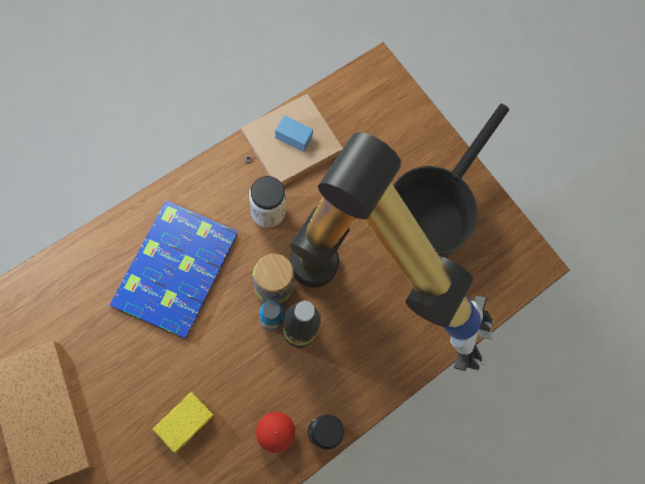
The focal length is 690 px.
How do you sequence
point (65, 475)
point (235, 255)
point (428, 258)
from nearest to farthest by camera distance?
point (428, 258) < point (65, 475) < point (235, 255)

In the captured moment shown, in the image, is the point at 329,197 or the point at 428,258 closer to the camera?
the point at 329,197

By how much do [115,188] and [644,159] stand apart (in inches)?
73.68

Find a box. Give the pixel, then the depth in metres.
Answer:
[293, 134], 1.308 metres

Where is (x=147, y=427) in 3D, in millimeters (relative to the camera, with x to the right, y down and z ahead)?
(-301, 320, 1214)

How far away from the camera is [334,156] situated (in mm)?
1364

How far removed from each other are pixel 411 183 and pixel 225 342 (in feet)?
1.531

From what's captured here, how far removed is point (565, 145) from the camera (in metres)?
2.446

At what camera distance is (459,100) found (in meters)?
2.464

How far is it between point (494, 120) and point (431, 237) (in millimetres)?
255

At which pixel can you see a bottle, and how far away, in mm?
(271, 314), 1182 mm

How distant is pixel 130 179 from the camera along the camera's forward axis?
2304mm

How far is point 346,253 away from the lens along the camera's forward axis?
1.318 meters

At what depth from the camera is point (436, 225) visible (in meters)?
1.341

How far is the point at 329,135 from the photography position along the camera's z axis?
1.353 meters

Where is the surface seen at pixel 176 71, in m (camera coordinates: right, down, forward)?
(-0.513, -0.600, 2.418)

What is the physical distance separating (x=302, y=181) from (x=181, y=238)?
10.12 inches

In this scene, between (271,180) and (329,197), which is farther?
(271,180)

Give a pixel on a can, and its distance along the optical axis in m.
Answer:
[326, 432], 1.100 m

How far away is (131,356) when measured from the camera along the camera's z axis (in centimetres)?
124.3
